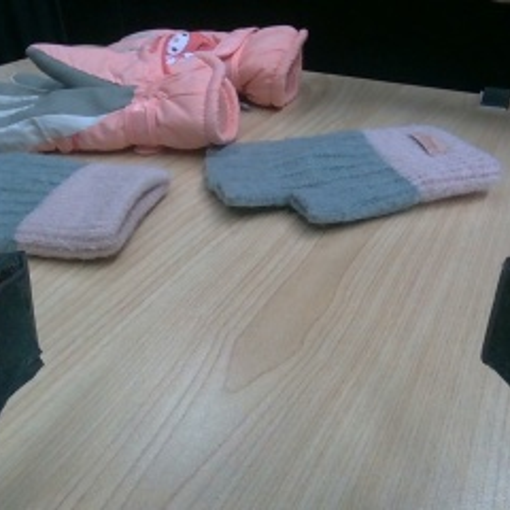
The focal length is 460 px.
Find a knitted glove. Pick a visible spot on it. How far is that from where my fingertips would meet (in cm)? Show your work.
Where the fingertips would meet: at (256, 286), depth ≈ 11.4 cm
Knitted glove: at (349, 175), depth ≈ 26.2 cm
Forward = object depth - fingertip depth = 26.2 - 11.4 = 14.8 cm
Right of the fingertips ≈ 6.6 cm
Down from the fingertips ≈ -5.3 cm
Distance = √(forward² + right² + down²) = √(14.8² + 6.6² + (-5.3)²) = 17.0 cm
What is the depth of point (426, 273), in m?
0.206
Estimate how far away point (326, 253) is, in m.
0.220
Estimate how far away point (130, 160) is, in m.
0.310
